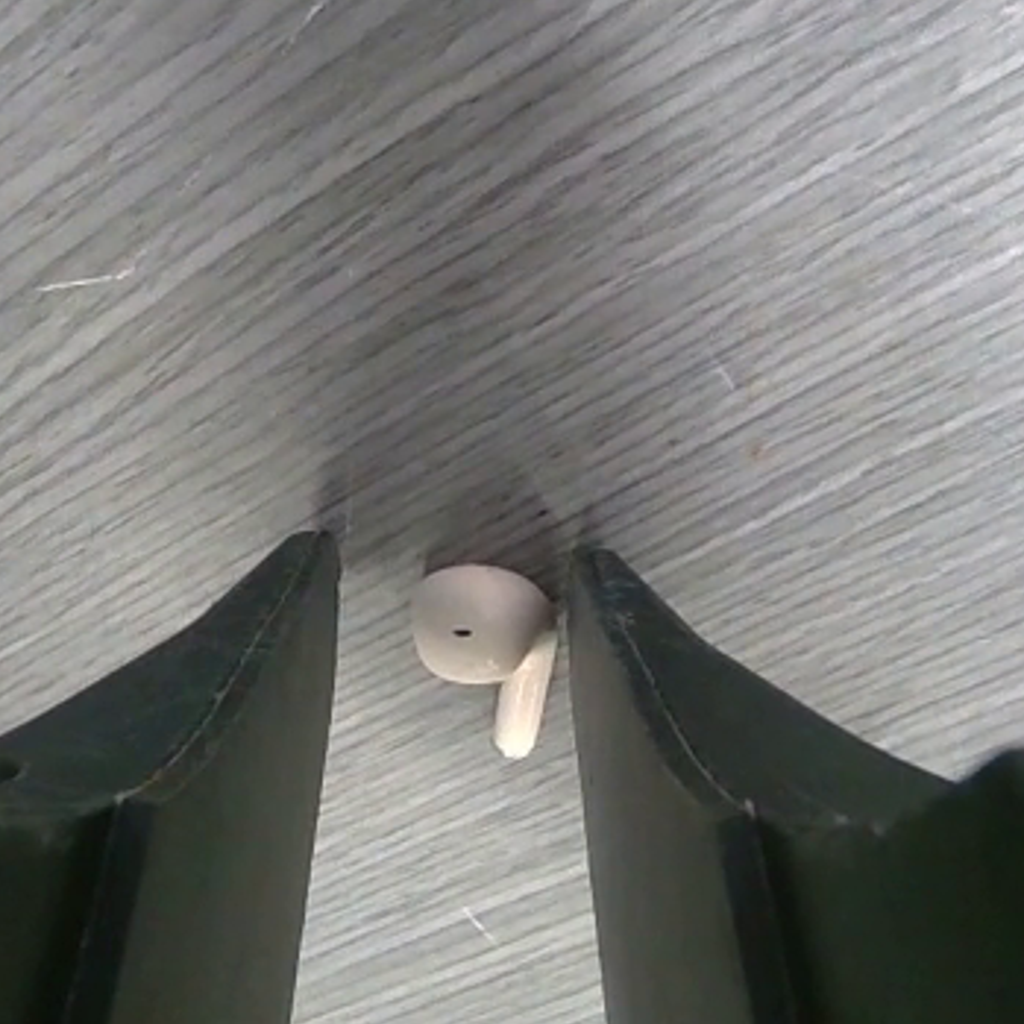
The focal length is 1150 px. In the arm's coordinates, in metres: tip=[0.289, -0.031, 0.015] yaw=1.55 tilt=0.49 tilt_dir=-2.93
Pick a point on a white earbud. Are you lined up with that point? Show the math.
White earbud: at (479, 617)
Spot straight below the gripper: (446, 580)
Gap right in the picture ≈ 0.004 m
Gap up in the picture ≈ -0.003 m
Picture right, in the arm's axes = (cos(yaw), sin(yaw)) = (cos(1.55), sin(1.55)) = (0.021, 1.000)
Picture up, in the arm's axes = (-sin(yaw), cos(yaw)) = (-1.000, 0.021)
Move = gap right * picture right + gap up * picture up = 0.004 * (0.021, 1.000) + (-0.003) * (-1.000, 0.021) = (0.003, 0.004) m
Target = tip + move = (0.289, -0.031) + (0.003, 0.004) = (0.292, -0.027) m
Length of the move = sqrt(0.003^2 + 0.004^2) = 0.005 m
Lined up (within 0.02 m)? 0.005 < 0.02, so yes
